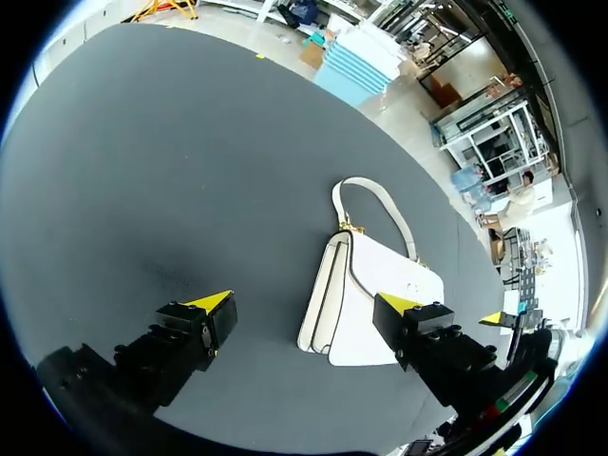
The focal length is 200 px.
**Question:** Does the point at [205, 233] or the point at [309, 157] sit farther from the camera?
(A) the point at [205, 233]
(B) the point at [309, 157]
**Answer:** (B)

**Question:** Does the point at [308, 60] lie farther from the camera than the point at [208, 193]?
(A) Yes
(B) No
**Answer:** (A)

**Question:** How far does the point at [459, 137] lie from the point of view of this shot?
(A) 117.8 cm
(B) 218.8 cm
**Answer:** (B)

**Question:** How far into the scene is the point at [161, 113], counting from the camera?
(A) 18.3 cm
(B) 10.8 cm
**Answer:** (A)

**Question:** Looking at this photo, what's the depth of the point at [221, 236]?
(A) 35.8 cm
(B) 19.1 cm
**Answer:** (B)

